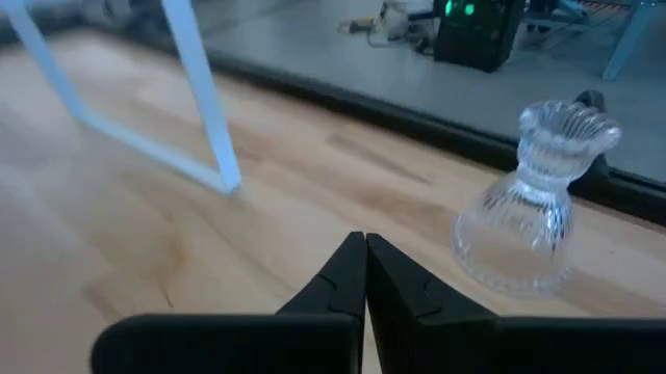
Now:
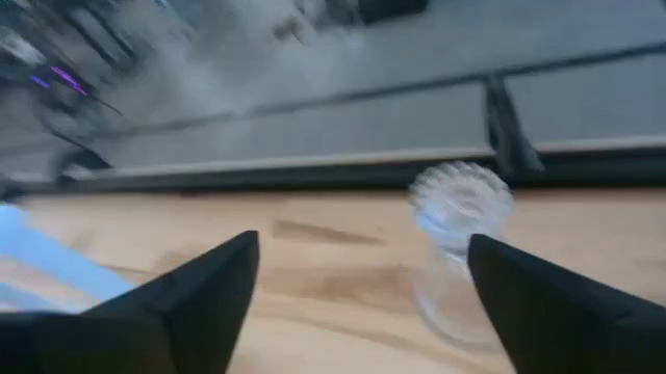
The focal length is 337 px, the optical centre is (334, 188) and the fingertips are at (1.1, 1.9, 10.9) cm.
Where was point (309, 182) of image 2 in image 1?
[379, 114]
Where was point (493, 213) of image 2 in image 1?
[607, 139]
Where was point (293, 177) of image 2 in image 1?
[366, 104]
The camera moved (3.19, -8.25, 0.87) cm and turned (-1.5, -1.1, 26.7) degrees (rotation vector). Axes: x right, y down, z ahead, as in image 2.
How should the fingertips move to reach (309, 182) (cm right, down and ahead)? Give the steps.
Same point in image 1: (379, 114)
Lens distortion: small
Without the rotation = (379, 114) rotated by (1.5, 1.1, -26.7) degrees = (345, 91)
Disparity in y = 91 - 182 = -91 px
Pixels from centre = 91 - 188 = -97 px
Depth = (focal length * move down - pixels from centre * move ahead) / disparity = (337 * (-8.25) - (-97) * 0.87) / (-91) = (-2780.25 - (-84.39)) / (-91) = -2695.86 / (-91) = 29.6 cm
Right of the camera = (x - centre x) * depth / focal length = (309 - 334) * 29.6 / 337 = -2.2 cm
Down from the camera = (y - centre y) * depth / focal length = (182 - 188) * 29.6 / 337 = -0.5 cm
From the fingertips = (right, down, depth) - fingertips = (-2.2, -0.5, 29.6) - (1.1, 1.9, 10.9) = (-3.3, -2.4, 18.7) cm
Between the fingers? no
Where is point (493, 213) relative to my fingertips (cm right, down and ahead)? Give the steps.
Same point in image 1: (607, 139)
Lens distortion: small
Without the rotation = (607, 139) rotated by (1.5, 1.1, -26.7) degrees = (565, 7)
Disparity in y = 7 - 213 = -206 px
Pixels from centre = 7 - 188 = -181 px
Depth = (focal length * move down - pixels from centre * move ahead) / disparity = (337 * (-8.25) - (-181) * 0.87) / (-206) = (-2780.25 - (-157.47)) / (-206) = -2622.78 / (-206) = 12.7 cm
Right of the camera = (x - centre x) * depth / focal length = (493 - 334) * 12.7 / 337 = 6.0 cm
Down from the camera = (y - centre y) * depth / focal length = (213 - 188) * 12.7 / 337 = 0.9 cm
From the fingertips = (right, down, depth) - fingertips = (6.0, 0.9, 12.7) - (1.1, 1.9, 10.9) = (4.9, -1.0, 1.8) cm
Between the fingers? no
